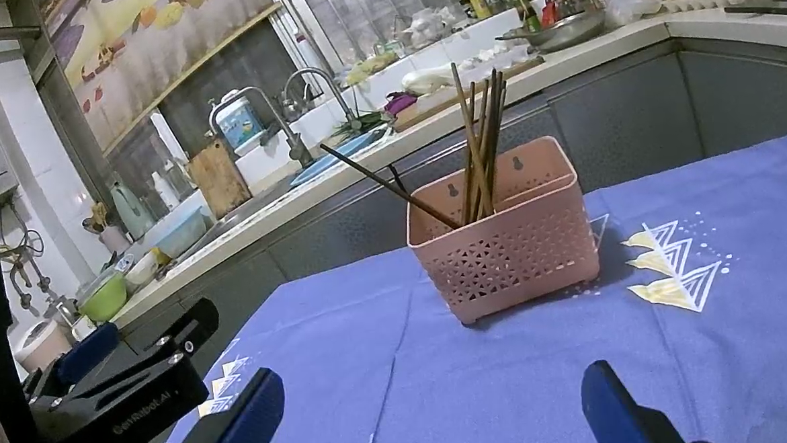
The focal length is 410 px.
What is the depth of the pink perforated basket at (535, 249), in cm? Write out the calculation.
Real size ≈ 15.5 cm
Edges: (420, 261), (584, 201)
Apparent size = √((584 − 420)² + (261 − 201)²) = 175 px
Distance = focal length × real size ÷ apparent size = 410 × 15.5 ÷ 175 = 36.3 cm
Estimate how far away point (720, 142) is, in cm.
78.7
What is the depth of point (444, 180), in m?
0.428
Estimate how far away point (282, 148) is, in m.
1.374
